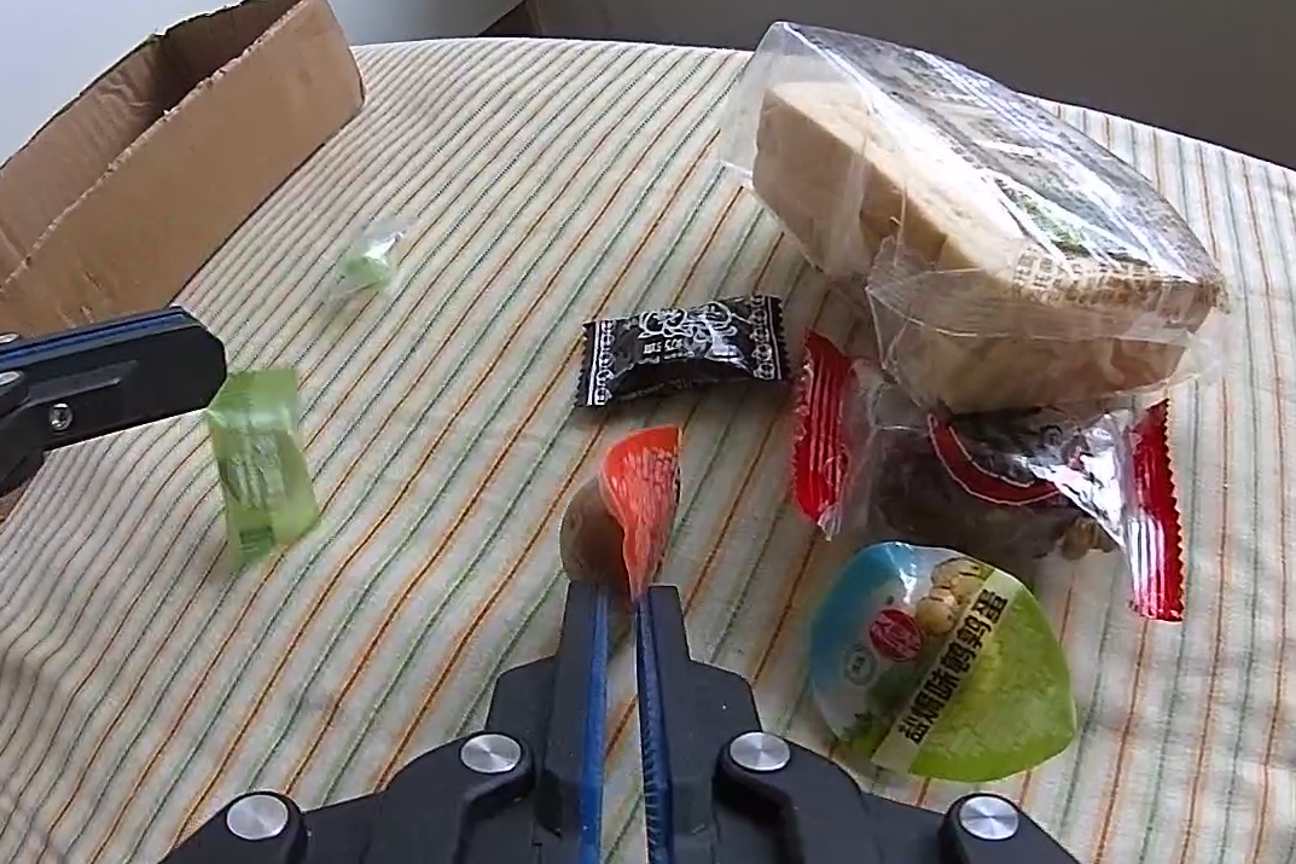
1. What is the length of the black candy packet at its widest or tallest, whichever is longer?
2.0 in
2. Please tell me the depth of the red-edged snack bag @ 992,486 as seen from the camera.
4.7 in
